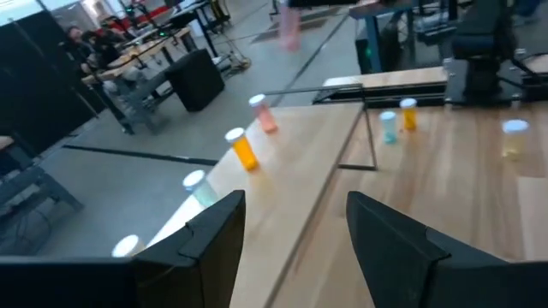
Which lateral direction in the image, right or left, should the pink bottle at column 258, row 103 be shifted to align with the gripper? Answer: right
Say the yellow bottle at column 235, row 136 slides left. Does it end up farther from the gripper? (yes/no) Answer: yes
